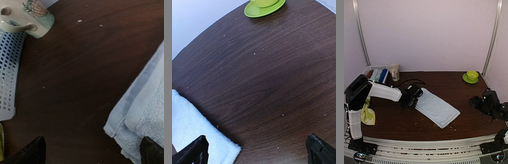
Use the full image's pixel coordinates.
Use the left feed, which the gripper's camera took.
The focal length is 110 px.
Range to pixel (x=132, y=47)?

About 13.3 centimeters

camera to pixel (x=83, y=145) longer than camera to pixel (x=70, y=75)? Yes or no?

No

How far from the camera would you say pixel (x=96, y=86) is?

About 14.4 centimeters

Looking at this photo, what's the depth of pixel (x=31, y=137)?

About 18.5 centimeters

Distance of pixel (x=81, y=63) from the lens?

About 16.8 centimeters

I'd like the distance from the camera to pixel (x=3, y=135).

About 25.1 centimeters

